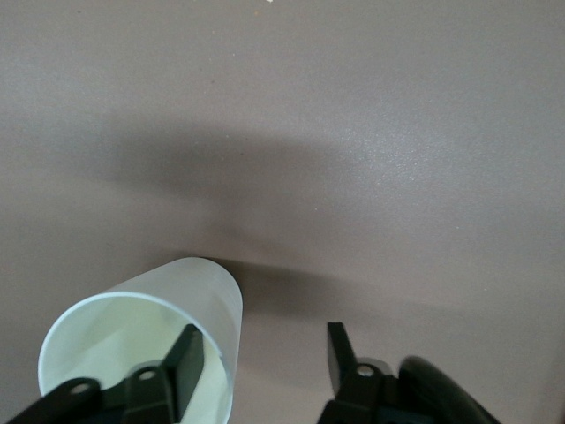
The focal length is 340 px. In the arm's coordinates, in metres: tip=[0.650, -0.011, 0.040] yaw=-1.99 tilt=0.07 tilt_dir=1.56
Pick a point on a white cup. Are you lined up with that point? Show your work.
White cup: pixel (124, 327)
Where the gripper would land: (270, 303)
Gap right in the picture: about -0.076 m
Gap up in the picture: about -0.002 m
Picture right, in the arm's axes = (cos(yaw), sin(yaw)) = (cos(-1.99), sin(-1.99)) = (-0.407, -0.913)
Picture up, in the arm's axes = (-sin(yaw), cos(yaw)) = (0.913, -0.407)
Move = gap right * picture right + gap up * picture up = -0.076 * (-0.407, -0.913) + (-0.002) * (0.913, -0.407) = (0.029, 0.070) m
Target = tip + move = (0.650, -0.011) + (0.029, 0.070) = (0.679, 0.059) m
Length of the move = sqrt(0.029^2 + 0.070^2) = 0.076 m
Lined up (within 0.02 m)? 0.076 >= 0.02, so no
